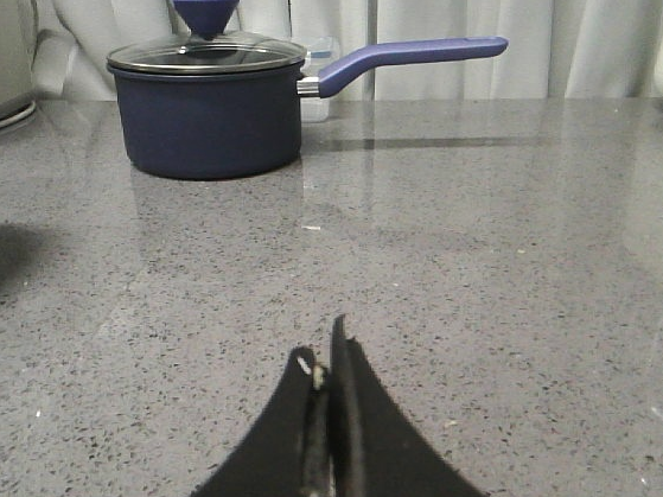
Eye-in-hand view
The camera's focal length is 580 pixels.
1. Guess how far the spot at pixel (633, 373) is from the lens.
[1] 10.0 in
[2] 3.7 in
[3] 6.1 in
[1]
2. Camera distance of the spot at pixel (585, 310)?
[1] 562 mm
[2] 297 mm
[2]
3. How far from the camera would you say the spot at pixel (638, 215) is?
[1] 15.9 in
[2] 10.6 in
[1]
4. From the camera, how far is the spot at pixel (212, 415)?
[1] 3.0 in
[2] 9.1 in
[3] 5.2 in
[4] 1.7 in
[2]
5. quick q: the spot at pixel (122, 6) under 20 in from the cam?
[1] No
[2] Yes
[1]
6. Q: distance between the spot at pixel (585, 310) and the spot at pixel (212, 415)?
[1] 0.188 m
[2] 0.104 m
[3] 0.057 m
[1]
